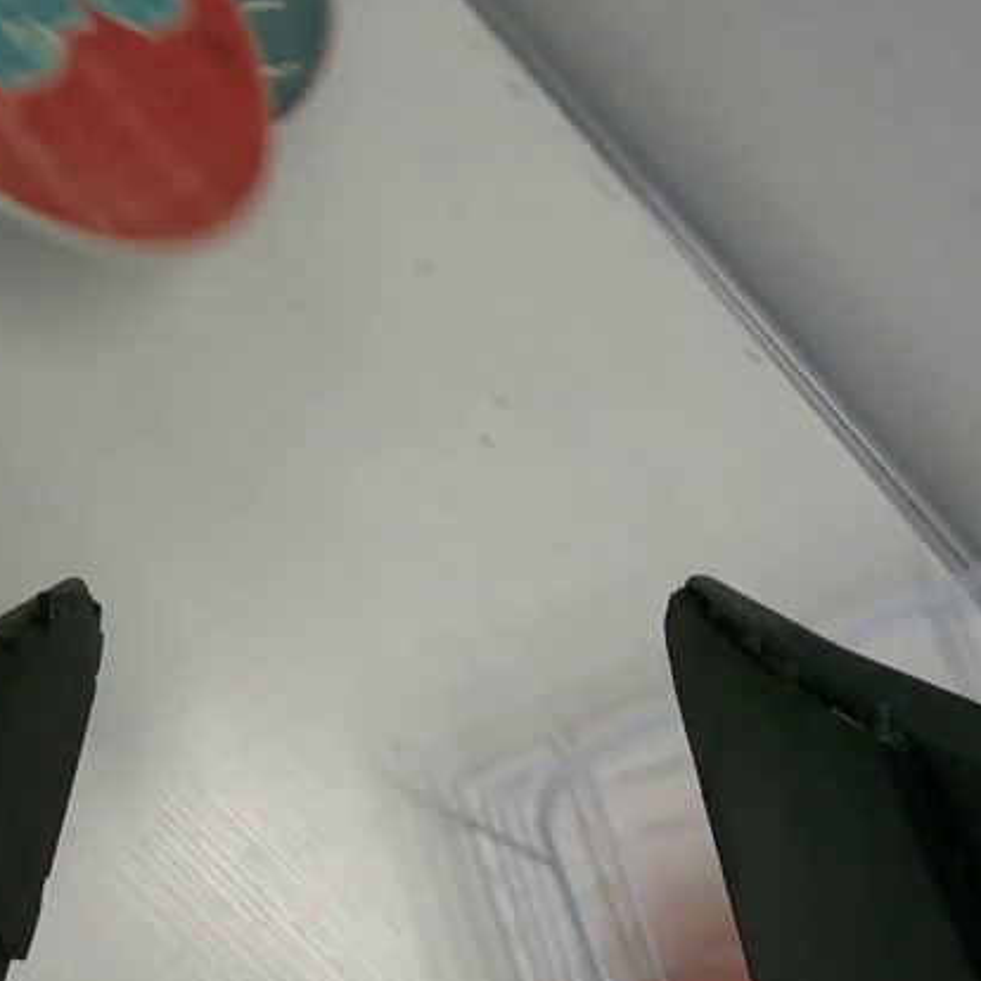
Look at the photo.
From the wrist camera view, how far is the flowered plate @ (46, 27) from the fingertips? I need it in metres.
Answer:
0.284 m
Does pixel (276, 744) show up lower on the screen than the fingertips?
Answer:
yes
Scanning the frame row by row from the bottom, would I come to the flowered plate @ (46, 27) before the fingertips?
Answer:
no
